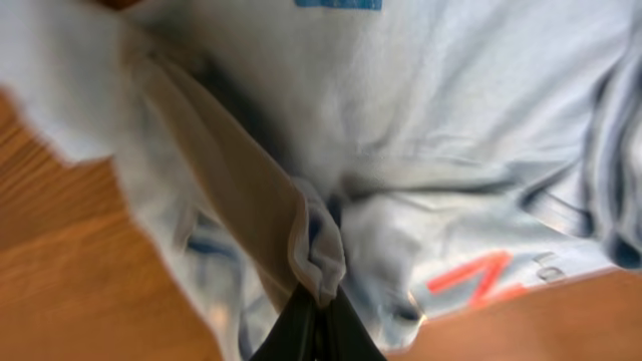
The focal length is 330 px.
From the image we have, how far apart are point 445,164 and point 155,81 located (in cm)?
13.6

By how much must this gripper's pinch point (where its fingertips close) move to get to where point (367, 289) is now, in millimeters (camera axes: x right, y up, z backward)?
(28, -29, -95)

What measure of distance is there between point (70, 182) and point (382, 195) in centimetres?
16.8

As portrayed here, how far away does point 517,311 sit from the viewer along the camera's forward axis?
0.25 m

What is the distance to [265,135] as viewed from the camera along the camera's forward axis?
156 millimetres

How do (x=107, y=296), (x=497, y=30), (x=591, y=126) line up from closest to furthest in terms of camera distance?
(x=497, y=30) → (x=591, y=126) → (x=107, y=296)

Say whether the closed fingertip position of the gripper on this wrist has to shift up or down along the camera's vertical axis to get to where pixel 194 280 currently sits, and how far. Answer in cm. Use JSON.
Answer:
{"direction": "down", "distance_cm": 2.0}

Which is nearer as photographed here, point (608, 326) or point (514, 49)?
point (514, 49)

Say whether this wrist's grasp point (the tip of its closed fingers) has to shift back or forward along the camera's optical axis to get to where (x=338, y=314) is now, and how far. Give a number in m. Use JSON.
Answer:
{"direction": "back", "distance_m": 0.024}

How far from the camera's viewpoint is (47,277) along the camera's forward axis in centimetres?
21.9

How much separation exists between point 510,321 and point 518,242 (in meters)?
0.11

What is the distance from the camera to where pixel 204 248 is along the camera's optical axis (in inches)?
6.64

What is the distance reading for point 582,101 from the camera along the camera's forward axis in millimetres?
146

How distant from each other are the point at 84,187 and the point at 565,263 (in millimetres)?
296

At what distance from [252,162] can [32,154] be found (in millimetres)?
130

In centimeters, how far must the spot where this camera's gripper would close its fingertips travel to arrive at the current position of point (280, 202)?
3.5

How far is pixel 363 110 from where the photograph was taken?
149 mm

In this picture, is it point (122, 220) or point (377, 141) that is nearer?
point (377, 141)

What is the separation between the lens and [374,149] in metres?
0.16

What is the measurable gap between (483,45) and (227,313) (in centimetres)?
18.3

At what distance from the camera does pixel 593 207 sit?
0.560 feet

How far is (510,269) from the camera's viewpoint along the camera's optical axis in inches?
8.32

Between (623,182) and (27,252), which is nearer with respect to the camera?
(623,182)

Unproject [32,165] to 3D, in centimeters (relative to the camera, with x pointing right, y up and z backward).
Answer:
(-15.2, 0.8, -16.9)

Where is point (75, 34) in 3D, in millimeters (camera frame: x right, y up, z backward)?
(-96, 57, -125)

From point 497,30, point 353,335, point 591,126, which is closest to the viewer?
point 353,335

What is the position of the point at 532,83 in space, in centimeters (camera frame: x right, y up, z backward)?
(9.2, 4.3, -14.1)
